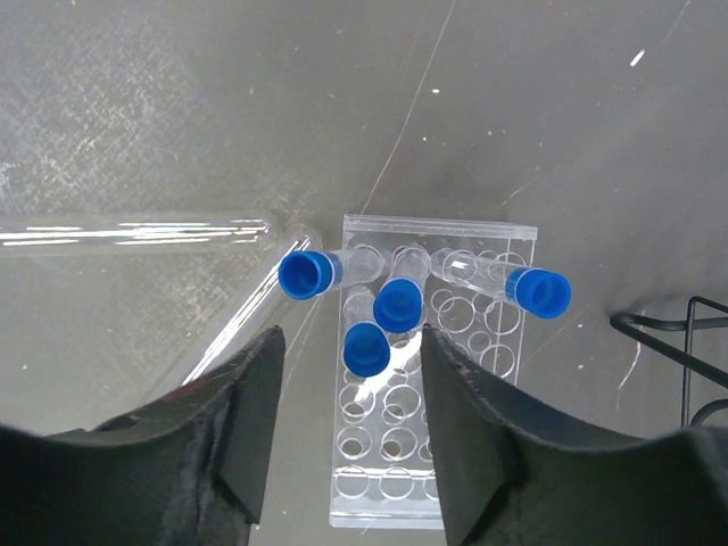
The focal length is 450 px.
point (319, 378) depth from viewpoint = 21.5 cm
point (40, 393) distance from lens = 21.2 cm
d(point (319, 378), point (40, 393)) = 13.4 cm
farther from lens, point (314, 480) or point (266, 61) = point (314, 480)
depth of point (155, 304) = 20.6 cm
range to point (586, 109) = 19.7 cm
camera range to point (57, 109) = 18.9 cm
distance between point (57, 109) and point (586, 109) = 23.1 cm
